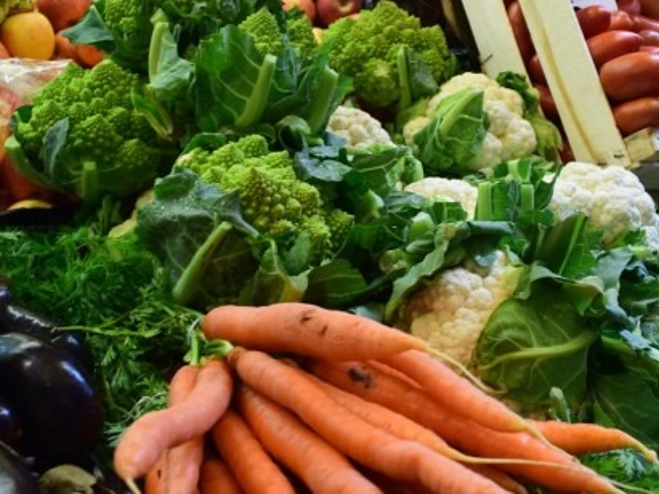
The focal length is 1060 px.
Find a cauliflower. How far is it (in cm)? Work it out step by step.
Position in the image: (468, 129)
Opposite edges: (403, 135), (526, 119)
Apparent size = √((526 − 403)² + (135 − 119)²) = 124 px
True size ≈ 14.8 cm
Distance from the camera = focal length × true size ÷ apparent size = 1060 × 14.8 ÷ 124 = 126.5 cm
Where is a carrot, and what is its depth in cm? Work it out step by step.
Position in the image: (307, 331)
Opposite edges: (202, 321), (427, 345)
Apparent size = √((427 − 202)² + (345 − 321)²) = 226 px
True size ≈ 16.5 cm
Distance from the camera = focal length × true size ÷ apparent size = 1060 × 16.5 ÷ 226 = 77.4 cm
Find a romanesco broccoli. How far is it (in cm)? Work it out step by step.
Position in the image: (271, 193)
Opposite edges: (194, 148), (342, 239)
Apparent size = √((342 − 194)² + (239 − 148)²) = 174 px
True size ≈ 14.6 cm
Distance from the camera = focal length × true size ÷ apparent size = 1060 × 14.6 ÷ 174 = 88.9 cm
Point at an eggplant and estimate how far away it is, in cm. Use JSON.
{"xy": [34, 392], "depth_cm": 68.9}
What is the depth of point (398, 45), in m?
1.329
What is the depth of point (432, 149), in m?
1.223
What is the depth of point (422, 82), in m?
1.319
